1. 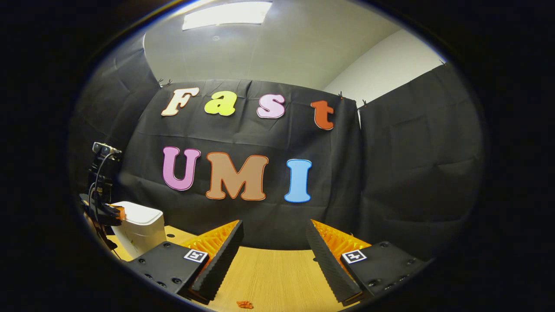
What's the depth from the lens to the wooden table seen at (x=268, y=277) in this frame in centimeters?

The picture puts the wooden table seen at (x=268, y=277) at a depth of 43.0 cm.

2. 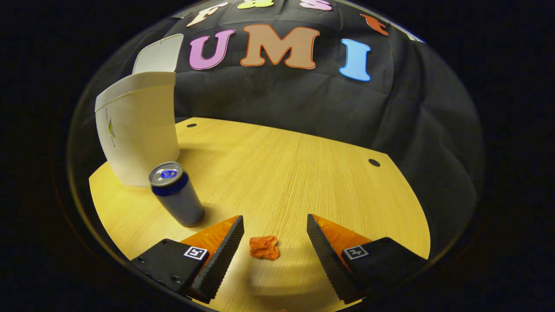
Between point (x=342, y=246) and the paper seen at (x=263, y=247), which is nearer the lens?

In this photo, of the paper seen at (x=263, y=247) and point (x=342, y=246), the one closer to the camera is point (x=342, y=246).

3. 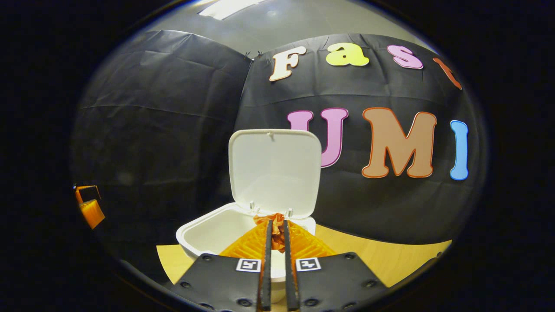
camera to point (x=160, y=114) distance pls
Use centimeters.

The depth of point (x=160, y=114) is 65.5 cm.

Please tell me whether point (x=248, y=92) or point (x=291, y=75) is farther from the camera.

Looking at point (x=248, y=92) and point (x=291, y=75), the one further back is point (x=248, y=92).

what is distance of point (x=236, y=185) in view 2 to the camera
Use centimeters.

The depth at point (x=236, y=185) in view 2 is 29.5 cm.

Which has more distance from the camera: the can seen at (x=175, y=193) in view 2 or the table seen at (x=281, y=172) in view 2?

Comparing the can seen at (x=175, y=193) in view 2 and the table seen at (x=281, y=172) in view 2, the more distant object is the table.

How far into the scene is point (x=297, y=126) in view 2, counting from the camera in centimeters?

Point (x=297, y=126) in view 2 lies at roughly 67.3 cm from the camera.

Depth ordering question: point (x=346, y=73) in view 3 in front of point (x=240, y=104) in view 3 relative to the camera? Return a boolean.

true

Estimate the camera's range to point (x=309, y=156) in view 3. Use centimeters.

Measured from the camera, point (x=309, y=156) in view 3 is 26.2 cm away.

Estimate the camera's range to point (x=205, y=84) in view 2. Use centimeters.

The depth of point (x=205, y=84) in view 2 is 58.4 cm.

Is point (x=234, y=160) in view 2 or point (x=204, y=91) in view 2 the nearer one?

Out of point (x=234, y=160) in view 2 and point (x=204, y=91) in view 2, closest to the camera is point (x=234, y=160) in view 2.

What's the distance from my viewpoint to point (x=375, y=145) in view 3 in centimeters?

Looking through the camera, point (x=375, y=145) in view 3 is about 45.6 cm away.

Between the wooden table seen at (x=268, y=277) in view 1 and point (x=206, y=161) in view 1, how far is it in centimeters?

Point (x=206, y=161) in view 1 and the wooden table seen at (x=268, y=277) in view 1 are 76.7 cm apart.

